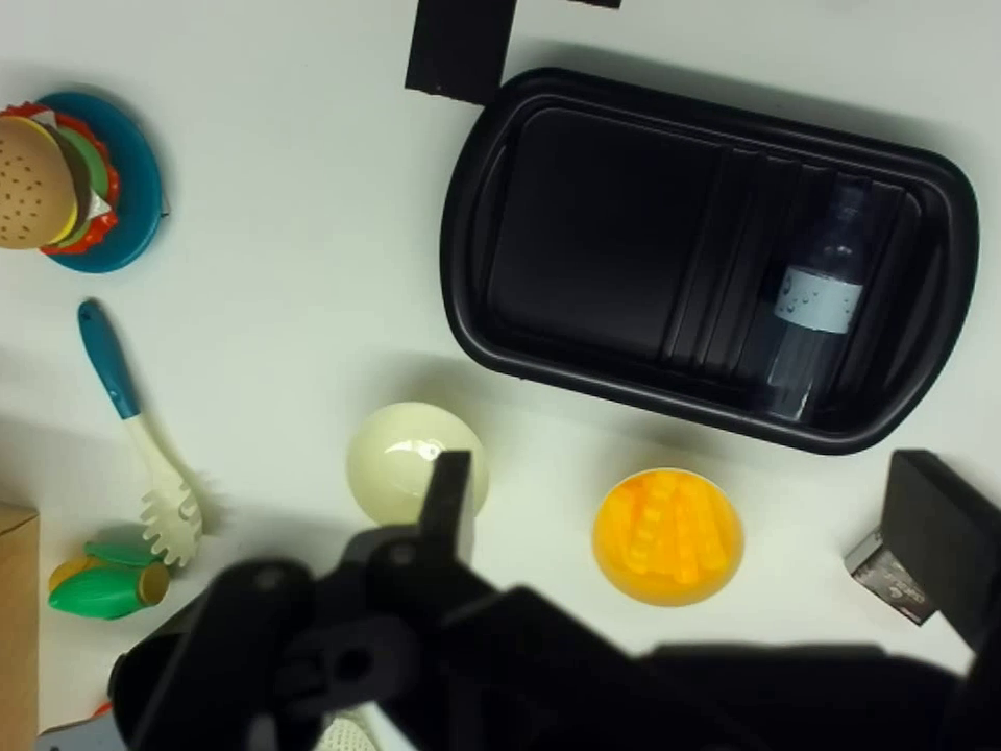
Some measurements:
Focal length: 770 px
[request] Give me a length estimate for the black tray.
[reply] 26 centimeters
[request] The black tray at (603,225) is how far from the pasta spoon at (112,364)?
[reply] 31 centimeters
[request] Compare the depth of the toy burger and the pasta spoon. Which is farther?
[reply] The pasta spoon
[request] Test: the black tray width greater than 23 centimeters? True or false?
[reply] False
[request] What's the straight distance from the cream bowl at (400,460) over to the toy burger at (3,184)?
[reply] 24 centimeters
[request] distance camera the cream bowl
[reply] 44 centimeters
